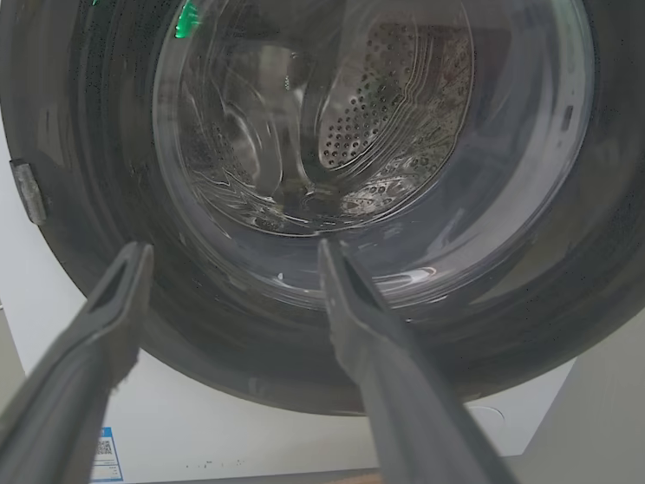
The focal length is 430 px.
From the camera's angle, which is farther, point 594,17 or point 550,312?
point 550,312

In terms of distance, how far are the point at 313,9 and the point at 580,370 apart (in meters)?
0.799

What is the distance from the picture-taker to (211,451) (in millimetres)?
508

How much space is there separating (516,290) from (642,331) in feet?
2.369

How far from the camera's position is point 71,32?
0.239 meters

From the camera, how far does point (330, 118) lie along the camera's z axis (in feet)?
1.257

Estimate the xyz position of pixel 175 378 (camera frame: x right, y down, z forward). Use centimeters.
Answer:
(-15.5, 14.6, 43.4)

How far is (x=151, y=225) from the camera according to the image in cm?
33.2

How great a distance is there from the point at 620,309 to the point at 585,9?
9.76 inches

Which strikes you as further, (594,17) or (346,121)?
(346,121)

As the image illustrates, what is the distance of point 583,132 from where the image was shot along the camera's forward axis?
360mm

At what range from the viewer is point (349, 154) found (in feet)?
1.337

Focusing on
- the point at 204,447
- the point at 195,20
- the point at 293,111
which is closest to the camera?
the point at 195,20

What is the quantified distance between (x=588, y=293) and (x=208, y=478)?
47.5cm

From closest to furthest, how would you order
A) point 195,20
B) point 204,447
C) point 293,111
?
point 195,20 → point 293,111 → point 204,447

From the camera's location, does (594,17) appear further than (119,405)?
No

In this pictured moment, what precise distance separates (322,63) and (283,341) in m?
0.251

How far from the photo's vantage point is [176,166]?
33.8cm

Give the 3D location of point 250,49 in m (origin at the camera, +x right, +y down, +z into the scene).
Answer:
(-0.057, -0.154, 0.330)

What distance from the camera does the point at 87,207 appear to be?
0.296m

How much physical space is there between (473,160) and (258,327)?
25.3 centimetres

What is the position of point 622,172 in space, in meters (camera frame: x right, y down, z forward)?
(0.232, -0.055, 0.367)

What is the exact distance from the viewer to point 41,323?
0.365 metres
